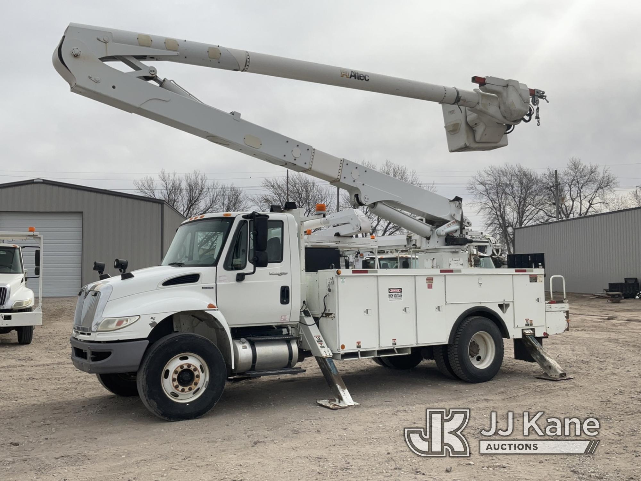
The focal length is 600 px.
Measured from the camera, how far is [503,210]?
60.3 metres

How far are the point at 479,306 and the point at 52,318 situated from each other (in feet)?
54.8

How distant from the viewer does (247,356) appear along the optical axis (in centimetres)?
762

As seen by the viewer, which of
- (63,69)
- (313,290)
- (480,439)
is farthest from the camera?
(313,290)

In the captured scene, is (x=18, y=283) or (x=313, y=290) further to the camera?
(x=18, y=283)

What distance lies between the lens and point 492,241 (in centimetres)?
1531

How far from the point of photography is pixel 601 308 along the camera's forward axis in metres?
24.8

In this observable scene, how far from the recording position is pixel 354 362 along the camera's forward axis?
1178cm

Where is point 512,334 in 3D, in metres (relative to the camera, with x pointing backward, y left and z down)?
(-9.77, -3.15, 1.53)

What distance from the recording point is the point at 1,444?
6.27 metres

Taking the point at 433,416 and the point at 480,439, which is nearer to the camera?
the point at 480,439

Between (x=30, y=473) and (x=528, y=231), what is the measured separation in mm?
38239

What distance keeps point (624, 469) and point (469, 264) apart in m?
5.24

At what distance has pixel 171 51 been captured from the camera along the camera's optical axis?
25.4ft

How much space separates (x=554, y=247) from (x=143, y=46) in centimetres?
3338

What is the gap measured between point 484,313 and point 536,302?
1.15 metres

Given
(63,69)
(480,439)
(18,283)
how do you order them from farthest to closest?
1. (18,283)
2. (63,69)
3. (480,439)

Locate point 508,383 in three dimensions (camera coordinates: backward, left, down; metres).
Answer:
(-9.34, -2.94, 2.24)

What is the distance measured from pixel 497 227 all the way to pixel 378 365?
51912 mm

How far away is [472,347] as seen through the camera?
31.4 feet

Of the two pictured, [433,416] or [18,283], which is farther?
[18,283]

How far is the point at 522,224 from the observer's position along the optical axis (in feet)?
196

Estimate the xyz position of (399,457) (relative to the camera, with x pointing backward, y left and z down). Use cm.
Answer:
(-559, -74, 203)
